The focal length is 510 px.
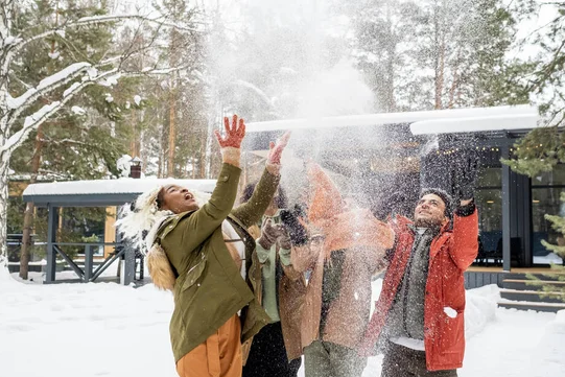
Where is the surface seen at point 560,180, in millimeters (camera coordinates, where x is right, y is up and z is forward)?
(6255, 188, 11270)

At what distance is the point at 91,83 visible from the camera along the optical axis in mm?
12469

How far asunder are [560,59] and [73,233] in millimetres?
13023

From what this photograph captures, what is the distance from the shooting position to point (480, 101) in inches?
618

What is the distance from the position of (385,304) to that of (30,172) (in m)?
14.7

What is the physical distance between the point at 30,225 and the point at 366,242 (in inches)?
533

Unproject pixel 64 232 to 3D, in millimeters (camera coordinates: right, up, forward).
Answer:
(-6234, -1255, 14628)

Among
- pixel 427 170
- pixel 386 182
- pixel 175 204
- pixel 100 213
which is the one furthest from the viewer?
pixel 100 213

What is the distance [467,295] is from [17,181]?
42.9 feet

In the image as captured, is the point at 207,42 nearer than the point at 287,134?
No

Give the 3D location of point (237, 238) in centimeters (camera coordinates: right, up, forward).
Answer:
(-23, -26, 258)

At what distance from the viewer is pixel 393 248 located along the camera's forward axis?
2.92 metres

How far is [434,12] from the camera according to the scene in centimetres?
1443

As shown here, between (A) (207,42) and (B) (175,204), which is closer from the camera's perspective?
(B) (175,204)

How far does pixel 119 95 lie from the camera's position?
1570cm

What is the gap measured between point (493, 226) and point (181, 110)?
1570 centimetres

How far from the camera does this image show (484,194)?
12.1m

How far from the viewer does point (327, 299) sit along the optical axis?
2926 mm

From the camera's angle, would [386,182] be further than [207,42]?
No

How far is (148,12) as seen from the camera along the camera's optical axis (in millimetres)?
13127

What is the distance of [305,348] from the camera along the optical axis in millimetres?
2862

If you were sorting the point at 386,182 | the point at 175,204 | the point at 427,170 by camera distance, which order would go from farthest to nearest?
the point at 386,182, the point at 427,170, the point at 175,204

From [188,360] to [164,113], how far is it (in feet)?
75.5
